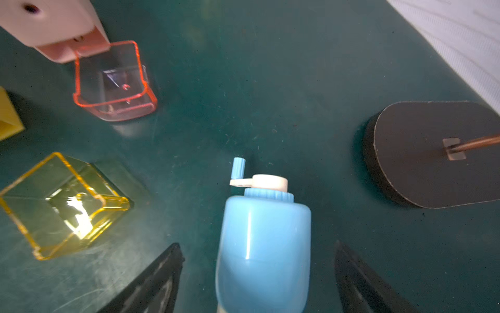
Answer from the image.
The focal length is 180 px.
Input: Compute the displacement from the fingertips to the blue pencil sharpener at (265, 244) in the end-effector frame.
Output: 0.2 inches to the right, then 0.1 inches up, then 0.1 inches forward
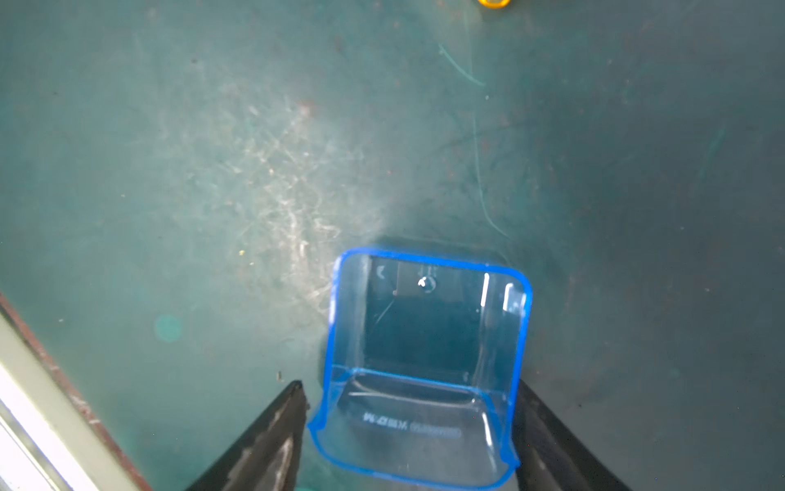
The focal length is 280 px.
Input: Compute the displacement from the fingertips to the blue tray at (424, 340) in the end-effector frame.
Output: 0.3 inches to the right, then 0.5 inches up, then 0.5 inches forward
